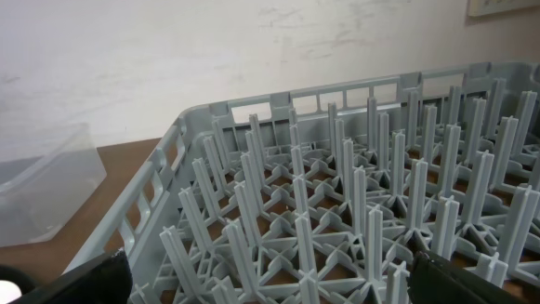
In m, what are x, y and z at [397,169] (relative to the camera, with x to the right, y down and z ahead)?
(0.145, 0.020, 0.342)

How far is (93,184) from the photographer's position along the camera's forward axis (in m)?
0.50

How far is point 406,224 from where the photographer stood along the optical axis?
307mm

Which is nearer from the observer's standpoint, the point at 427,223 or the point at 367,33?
the point at 427,223

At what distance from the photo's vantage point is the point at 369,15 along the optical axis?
53.6 centimetres

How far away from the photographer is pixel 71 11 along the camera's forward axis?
1.770ft

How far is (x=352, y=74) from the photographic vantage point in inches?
23.03

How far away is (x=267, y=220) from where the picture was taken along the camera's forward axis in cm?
35.8

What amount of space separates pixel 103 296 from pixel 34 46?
0.68 m

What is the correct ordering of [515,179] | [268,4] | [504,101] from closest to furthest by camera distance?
[515,179] < [504,101] < [268,4]

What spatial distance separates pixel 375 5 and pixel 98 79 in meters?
0.54

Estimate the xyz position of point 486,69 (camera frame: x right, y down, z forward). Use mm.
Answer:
(317, -121, 438)

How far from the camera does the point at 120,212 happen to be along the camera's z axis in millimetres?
270

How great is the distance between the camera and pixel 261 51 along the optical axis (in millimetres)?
568

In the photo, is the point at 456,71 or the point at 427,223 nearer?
the point at 427,223

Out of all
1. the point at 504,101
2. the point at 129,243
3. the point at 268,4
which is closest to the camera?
the point at 129,243

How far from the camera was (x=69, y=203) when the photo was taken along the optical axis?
0.44 m

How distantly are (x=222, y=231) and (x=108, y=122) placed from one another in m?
0.44

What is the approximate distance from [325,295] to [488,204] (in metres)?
0.20

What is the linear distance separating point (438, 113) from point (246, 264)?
379 mm

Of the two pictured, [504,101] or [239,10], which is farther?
[239,10]

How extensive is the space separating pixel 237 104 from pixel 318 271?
0.890ft

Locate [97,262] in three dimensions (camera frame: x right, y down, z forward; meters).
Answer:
(-0.046, 0.029, 0.079)
